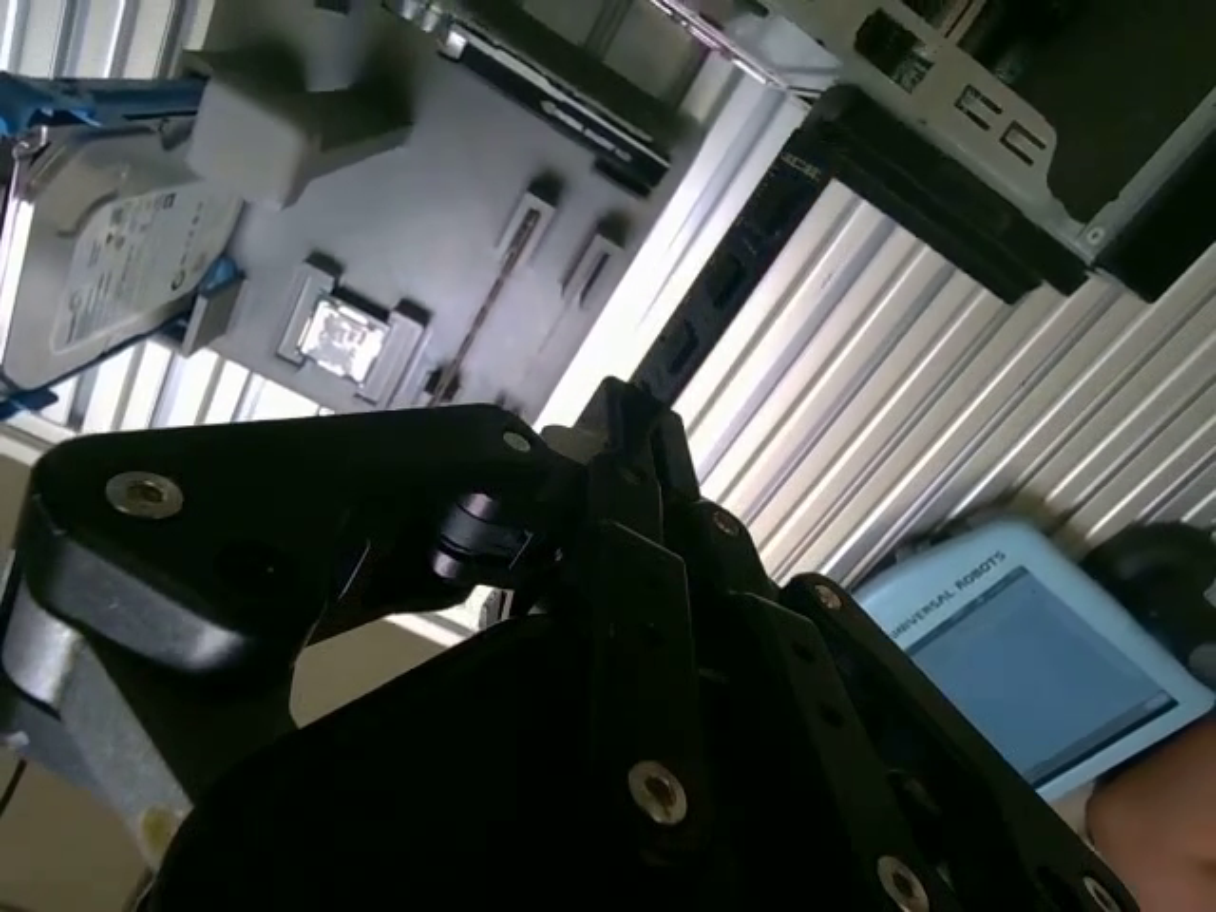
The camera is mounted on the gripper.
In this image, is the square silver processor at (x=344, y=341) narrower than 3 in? yes
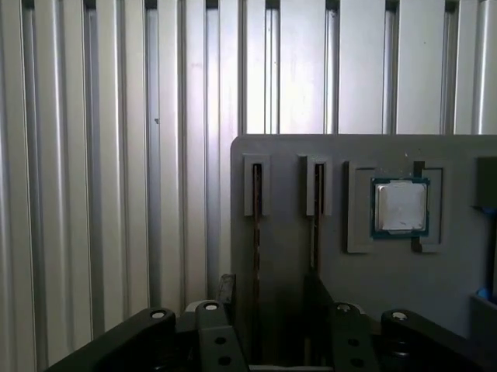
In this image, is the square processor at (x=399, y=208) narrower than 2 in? yes
